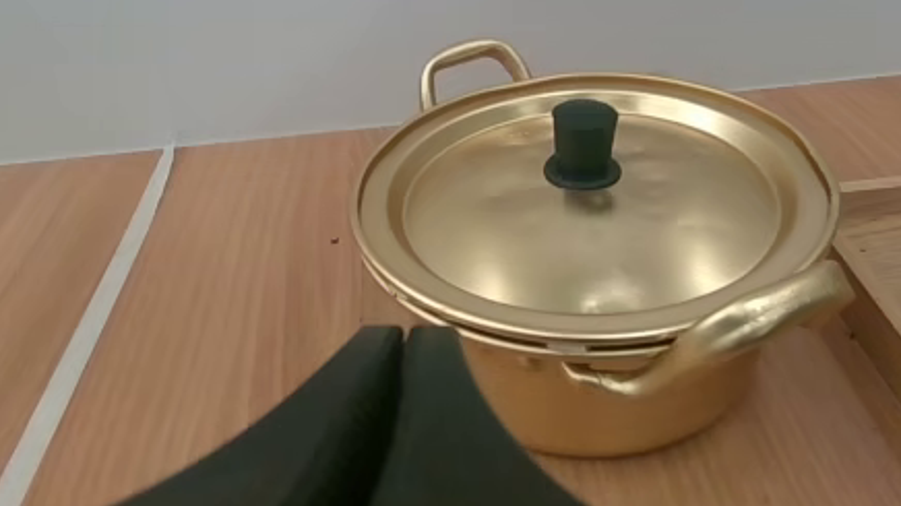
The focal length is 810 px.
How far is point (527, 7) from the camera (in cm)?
46.4
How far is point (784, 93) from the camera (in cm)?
49.9
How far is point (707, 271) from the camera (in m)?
0.245
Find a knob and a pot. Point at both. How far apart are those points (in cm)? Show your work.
Knob: at (579, 143), depth ≈ 27.3 cm
Pot: at (637, 405), depth ≈ 24.7 cm
Offset across the image ≈ 8.3 cm
Depth offset = 27.3 - 24.7 = 2.6 cm
Total distance = √(offset across the image² + depth offset²) = √(8.3² + 2.6²) = 8.7 cm
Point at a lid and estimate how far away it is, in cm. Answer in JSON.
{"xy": [645, 226], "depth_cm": 26.2}
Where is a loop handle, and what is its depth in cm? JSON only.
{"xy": [738, 323], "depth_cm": 20.1}
